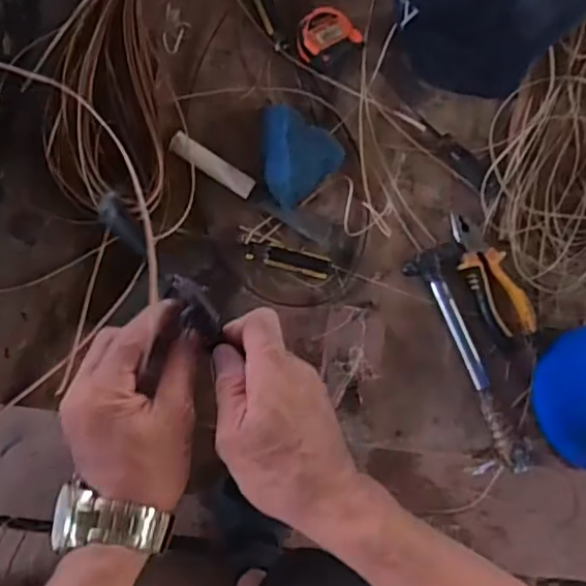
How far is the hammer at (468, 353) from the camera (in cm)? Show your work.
Edges: (411, 258), (518, 464)
Actual span across the line of sight ≈ 23.4 cm
Span in pixels = sqrt((518 - 411)^2 + (464 - 258)^2) = 232 px
Focal length ≈ 620 px
Distance = focal length * actual span / span in pixels = 620 * 23.4 / 232 = 62.5 cm
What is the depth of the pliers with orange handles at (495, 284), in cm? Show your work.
Edges: (455, 213), (522, 347)
Actual span across the line of sight ≈ 15.5 cm
Span in pixels = sqrt((522 - 455)^2 + (347 - 213)^2) = 150 px
Distance = focal length * actual span / span in pixels = 620 * 15.5 / 150 = 64.1 cm
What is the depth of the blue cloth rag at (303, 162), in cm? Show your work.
Edges: (287, 105), (287, 208)
Actual span across the line of sight ≈ 10.4 cm
Span in pixels = 208 - 105 = 103 px
Distance = focal length * actual span / span in pixels = 620 * 10.4 / 103 = 62.6 cm
